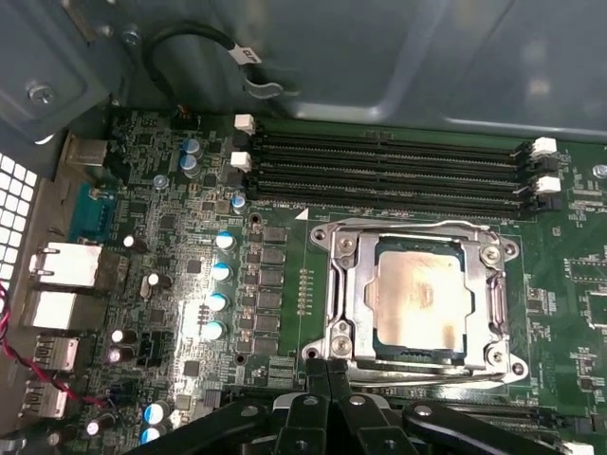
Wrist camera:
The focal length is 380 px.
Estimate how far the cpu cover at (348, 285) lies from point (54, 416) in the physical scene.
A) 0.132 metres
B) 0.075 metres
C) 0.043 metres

A)

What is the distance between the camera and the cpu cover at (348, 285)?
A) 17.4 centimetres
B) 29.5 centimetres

A)

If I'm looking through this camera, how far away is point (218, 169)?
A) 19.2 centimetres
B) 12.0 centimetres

A)

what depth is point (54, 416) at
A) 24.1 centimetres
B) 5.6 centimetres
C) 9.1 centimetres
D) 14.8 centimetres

D)

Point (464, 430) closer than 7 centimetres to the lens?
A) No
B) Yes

A)

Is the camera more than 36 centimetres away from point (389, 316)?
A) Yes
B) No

B)

